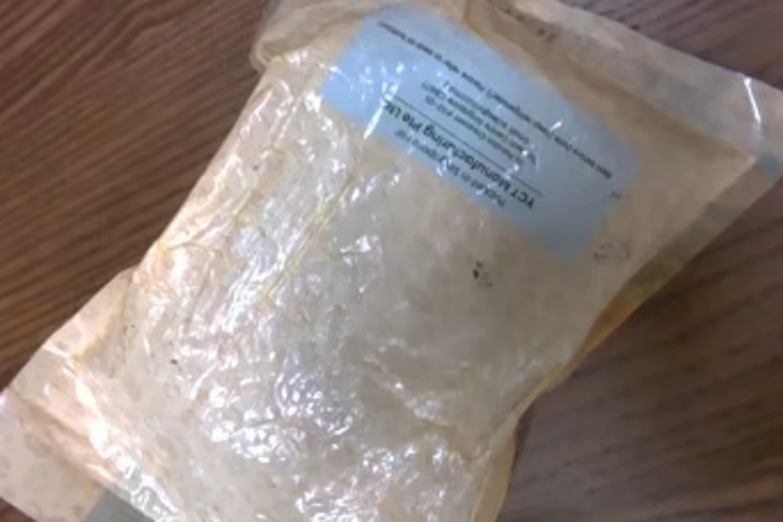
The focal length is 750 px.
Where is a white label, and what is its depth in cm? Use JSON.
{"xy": [438, 95], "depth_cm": 18.3}
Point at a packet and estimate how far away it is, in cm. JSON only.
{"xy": [488, 159], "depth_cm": 18.7}
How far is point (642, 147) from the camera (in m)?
0.187
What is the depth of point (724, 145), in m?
0.196
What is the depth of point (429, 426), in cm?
20.5
